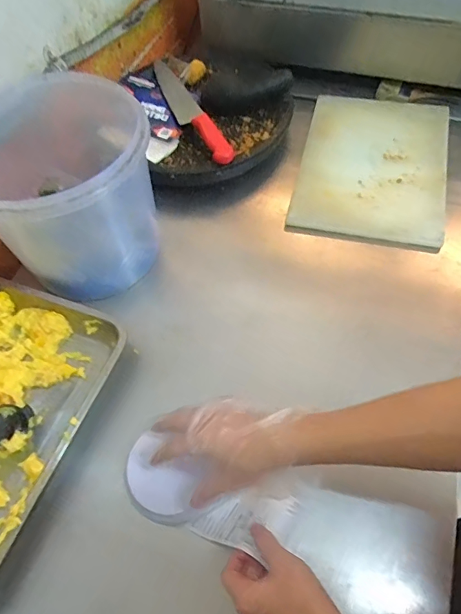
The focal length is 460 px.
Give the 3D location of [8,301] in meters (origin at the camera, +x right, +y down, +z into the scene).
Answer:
(-0.336, -0.008, 0.696)

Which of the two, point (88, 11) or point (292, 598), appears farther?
point (88, 11)

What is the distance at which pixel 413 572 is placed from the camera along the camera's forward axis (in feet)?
1.641

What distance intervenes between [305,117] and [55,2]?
465mm

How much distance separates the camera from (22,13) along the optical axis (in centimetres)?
66.0

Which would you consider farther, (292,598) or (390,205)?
(390,205)

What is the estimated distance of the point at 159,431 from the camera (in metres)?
0.533

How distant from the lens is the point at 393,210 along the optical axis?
0.755 m

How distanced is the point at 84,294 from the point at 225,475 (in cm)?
36.7

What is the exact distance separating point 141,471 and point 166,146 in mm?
546

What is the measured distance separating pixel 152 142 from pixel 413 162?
0.466 metres

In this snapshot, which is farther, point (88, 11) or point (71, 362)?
point (88, 11)

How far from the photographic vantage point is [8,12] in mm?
639

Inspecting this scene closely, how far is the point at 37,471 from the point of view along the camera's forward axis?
0.570 metres

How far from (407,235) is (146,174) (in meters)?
0.414

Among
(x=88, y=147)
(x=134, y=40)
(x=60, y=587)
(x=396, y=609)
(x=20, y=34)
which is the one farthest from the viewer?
(x=134, y=40)

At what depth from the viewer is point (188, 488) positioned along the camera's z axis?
1.748 ft

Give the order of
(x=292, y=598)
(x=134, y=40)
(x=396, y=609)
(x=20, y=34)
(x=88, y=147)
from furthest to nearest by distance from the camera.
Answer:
1. (x=134, y=40)
2. (x=88, y=147)
3. (x=20, y=34)
4. (x=396, y=609)
5. (x=292, y=598)

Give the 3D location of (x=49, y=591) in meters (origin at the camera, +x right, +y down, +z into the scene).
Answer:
(-0.230, 0.361, 0.583)

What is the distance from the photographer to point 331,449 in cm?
40.9

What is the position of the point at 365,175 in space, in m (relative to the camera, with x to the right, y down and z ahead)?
(0.234, -0.227, 0.794)

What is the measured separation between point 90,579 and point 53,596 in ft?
0.167

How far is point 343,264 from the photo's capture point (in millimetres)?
729
